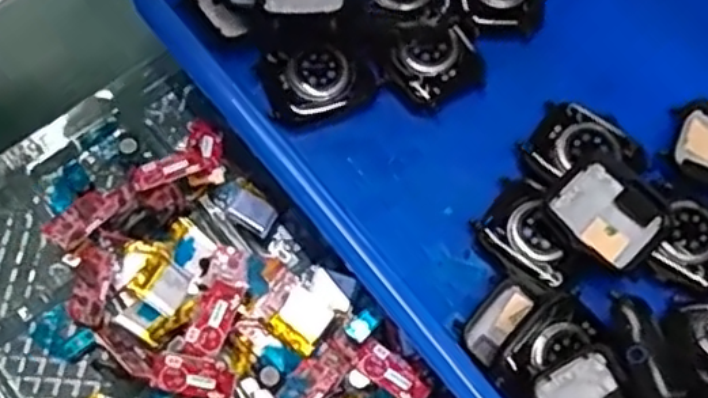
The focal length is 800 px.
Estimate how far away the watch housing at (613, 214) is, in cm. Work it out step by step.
Edge pixels: (565, 175), (650, 251)
Real span ≈ 4.3 cm
Span in pixels = sqrt((650 - 565)^2 + (251 - 175)^2) = 114 px
Depth = focal length * real span / span in pixels = 800 * 4.3 / 114 = 30.2 cm
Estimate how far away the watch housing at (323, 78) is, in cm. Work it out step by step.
Edge pixels: (264, 95), (370, 66)
Real span ≈ 4.4 cm
Span in pixels = sqrt((370 - 264)^2 + (95 - 66)^2) = 110 px
Depth = focal length * real span / span in pixels = 800 * 4.4 / 110 = 32.0 cm
